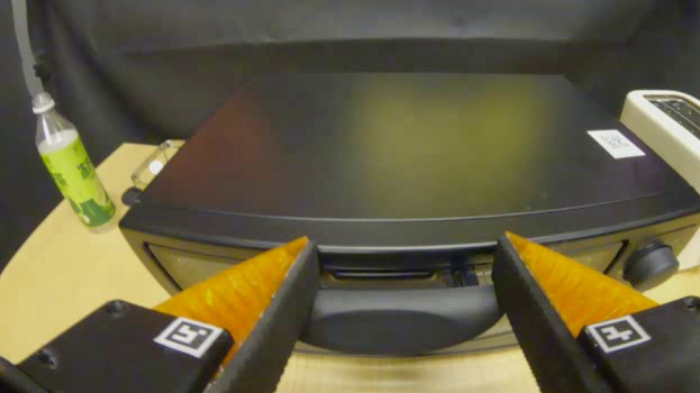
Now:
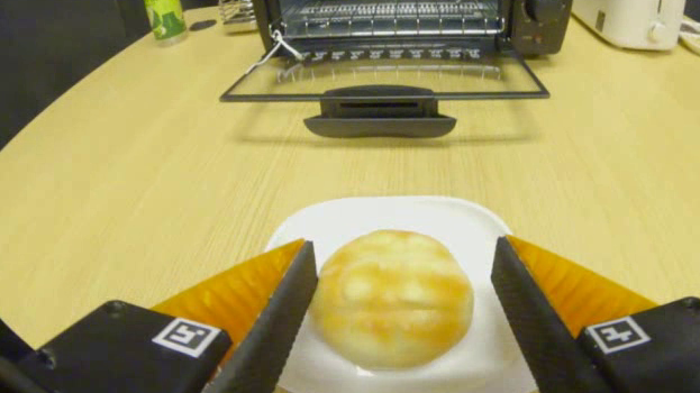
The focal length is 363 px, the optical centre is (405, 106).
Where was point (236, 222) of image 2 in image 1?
out of view
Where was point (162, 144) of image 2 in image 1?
out of view
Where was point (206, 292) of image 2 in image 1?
on the gripper
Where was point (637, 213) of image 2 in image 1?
out of view
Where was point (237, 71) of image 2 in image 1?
hidden
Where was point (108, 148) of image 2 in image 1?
out of view
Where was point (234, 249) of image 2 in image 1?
out of view
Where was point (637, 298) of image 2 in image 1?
on the gripper
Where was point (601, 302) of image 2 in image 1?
on the gripper
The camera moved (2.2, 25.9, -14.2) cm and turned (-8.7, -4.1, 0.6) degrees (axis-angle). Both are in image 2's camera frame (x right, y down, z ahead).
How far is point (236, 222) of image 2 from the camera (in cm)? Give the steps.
Same point in image 1: out of view, so can't triangulate
Estimated depth ≈ 20.1 cm
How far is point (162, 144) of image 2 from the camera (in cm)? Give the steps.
Same point in image 1: out of view, so can't triangulate
Estimated depth ≈ 27.1 cm
